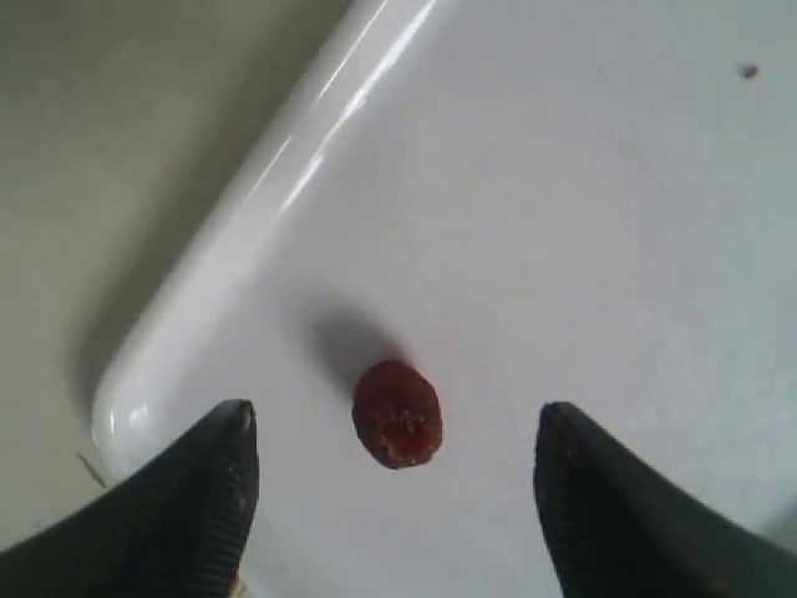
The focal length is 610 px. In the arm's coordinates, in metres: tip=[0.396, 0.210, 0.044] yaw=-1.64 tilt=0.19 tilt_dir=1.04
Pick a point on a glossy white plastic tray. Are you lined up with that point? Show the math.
Glossy white plastic tray: at (536, 198)
Spot straight below the gripper: (427, 331)
Gap right in the image ≈ 0.027 m
Gap up in the image ≈ 0.040 m
Image right, in the arm's axes = (cos(yaw), sin(yaw)) = (cos(-1.64), sin(-1.64)) = (-0.069, -0.998)
Image up, in the arm's axes = (-sin(yaw), cos(yaw)) = (0.998, -0.069)
Move = gap right * image right + gap up * image up = 0.027 * (-0.069, -0.998) + 0.040 * (0.998, -0.069) = (0.038, -0.030) m
Goal = tip + move = (0.396, 0.210) + (0.038, -0.030) = (0.434, 0.180) m
Distance to move = sqrt(0.038^2 + (-0.030)^2) = 0.048 m
Lined up (within 0.02 m)? 0.048 >= 0.02, so no
